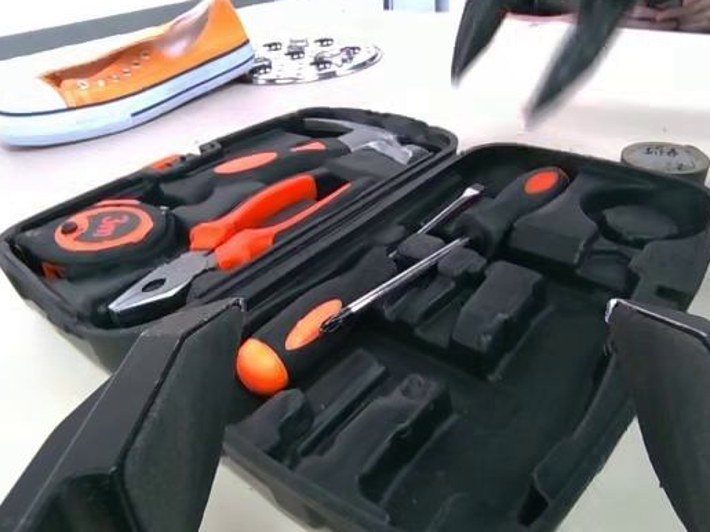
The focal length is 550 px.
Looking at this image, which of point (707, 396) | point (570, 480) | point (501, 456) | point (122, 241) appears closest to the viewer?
point (707, 396)

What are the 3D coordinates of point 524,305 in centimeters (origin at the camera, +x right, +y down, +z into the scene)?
(6.5, 1.5, 20.6)

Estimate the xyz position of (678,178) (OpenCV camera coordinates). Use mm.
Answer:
(163, -44, 266)

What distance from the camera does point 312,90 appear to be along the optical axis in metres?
0.55

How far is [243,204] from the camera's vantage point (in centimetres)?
27.4

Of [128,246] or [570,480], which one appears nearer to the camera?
[570,480]

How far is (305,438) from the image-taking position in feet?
0.54

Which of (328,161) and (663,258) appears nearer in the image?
(663,258)

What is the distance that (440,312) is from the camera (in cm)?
21.3

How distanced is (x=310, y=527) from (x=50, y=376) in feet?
0.42

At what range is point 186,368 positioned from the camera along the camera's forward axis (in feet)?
0.25

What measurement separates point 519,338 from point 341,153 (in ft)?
0.57

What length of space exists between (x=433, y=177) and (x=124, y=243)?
6.15 inches

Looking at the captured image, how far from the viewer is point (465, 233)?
254mm

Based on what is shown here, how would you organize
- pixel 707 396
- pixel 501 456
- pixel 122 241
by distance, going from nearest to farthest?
pixel 707 396, pixel 501 456, pixel 122 241

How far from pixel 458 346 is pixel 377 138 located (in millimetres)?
194

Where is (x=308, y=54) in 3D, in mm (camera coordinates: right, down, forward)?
(-54, -247, 647)

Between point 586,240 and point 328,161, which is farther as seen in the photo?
point 328,161

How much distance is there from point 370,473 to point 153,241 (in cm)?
16.1

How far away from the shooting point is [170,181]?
317 millimetres

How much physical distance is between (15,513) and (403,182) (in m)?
0.25

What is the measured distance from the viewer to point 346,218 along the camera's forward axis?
0.26 metres

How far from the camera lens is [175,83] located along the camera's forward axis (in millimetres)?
512
